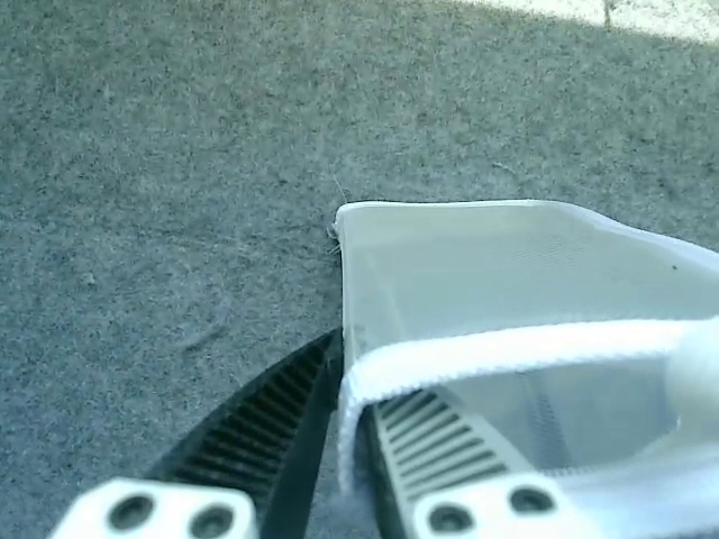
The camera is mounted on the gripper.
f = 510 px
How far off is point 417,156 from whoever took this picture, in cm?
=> approx. 29.5 cm
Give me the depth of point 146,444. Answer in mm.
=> approx. 294 mm
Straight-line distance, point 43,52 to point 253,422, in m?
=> approx. 0.313 m
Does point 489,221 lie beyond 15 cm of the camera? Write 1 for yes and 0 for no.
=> 1
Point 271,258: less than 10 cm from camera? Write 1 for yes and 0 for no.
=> 0
